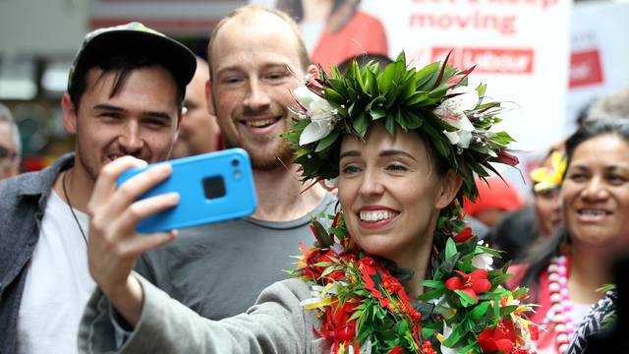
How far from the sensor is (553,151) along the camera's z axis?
5.03m

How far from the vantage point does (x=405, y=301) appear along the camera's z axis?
2533 mm

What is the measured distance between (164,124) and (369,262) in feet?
3.26

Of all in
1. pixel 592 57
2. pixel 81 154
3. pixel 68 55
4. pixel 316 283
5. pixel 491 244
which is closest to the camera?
pixel 316 283

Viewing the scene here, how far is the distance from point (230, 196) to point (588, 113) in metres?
3.91

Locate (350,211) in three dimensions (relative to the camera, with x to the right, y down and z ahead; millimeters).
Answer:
(105, 102, 2576)

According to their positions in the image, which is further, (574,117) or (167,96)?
(574,117)

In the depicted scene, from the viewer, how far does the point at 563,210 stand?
4184mm

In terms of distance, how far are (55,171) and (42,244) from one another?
38cm

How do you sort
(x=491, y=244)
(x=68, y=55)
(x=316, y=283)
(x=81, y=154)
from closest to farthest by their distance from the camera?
(x=316, y=283)
(x=81, y=154)
(x=491, y=244)
(x=68, y=55)

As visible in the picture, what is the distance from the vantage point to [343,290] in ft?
8.16

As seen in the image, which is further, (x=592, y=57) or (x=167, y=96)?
(x=592, y=57)

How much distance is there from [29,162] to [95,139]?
7347mm

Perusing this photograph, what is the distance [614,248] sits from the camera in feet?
3.04

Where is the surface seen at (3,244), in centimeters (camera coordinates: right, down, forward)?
(-101, 22, 285)

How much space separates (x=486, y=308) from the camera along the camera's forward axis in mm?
2557

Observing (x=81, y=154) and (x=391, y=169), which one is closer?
(x=391, y=169)

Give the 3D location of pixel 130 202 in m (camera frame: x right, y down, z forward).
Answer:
(-0.33, 0.05, 1.58)

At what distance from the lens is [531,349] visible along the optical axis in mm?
2684

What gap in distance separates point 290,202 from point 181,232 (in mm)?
446

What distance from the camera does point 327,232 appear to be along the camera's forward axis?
9.16ft

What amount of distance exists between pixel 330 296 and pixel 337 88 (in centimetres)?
63

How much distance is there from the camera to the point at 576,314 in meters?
3.88
